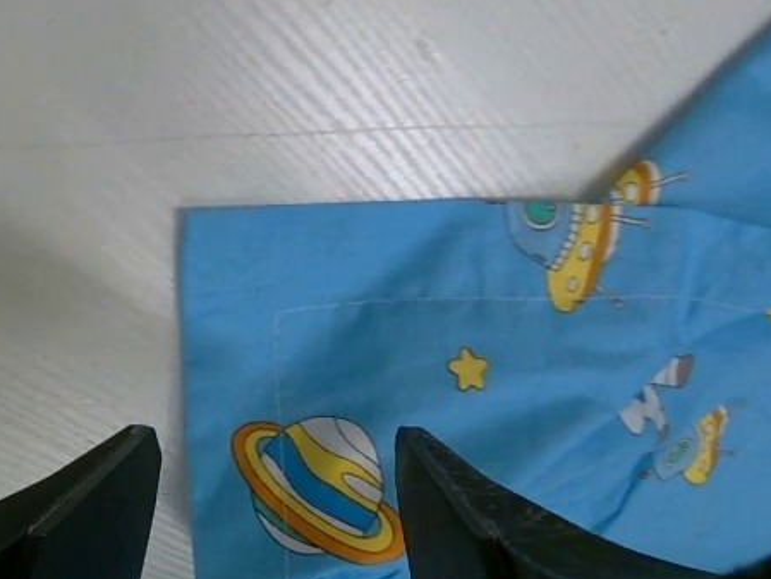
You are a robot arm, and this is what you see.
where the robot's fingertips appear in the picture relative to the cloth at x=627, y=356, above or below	below
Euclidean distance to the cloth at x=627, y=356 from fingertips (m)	0.13
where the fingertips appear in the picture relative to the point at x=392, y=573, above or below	above
